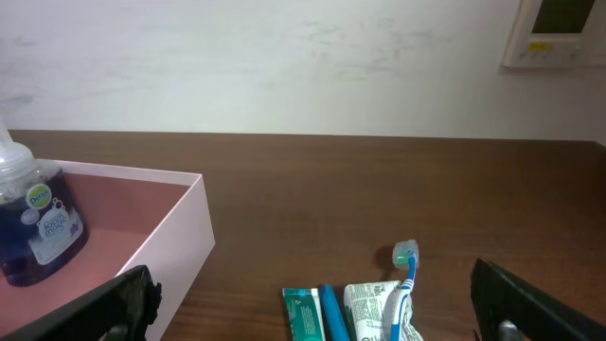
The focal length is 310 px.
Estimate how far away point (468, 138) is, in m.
0.620
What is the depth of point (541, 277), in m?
0.310
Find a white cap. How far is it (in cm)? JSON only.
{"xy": [17, 161], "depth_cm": 26.6}
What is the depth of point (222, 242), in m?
0.353
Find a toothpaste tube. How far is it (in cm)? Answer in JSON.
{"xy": [301, 298], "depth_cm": 27.6}
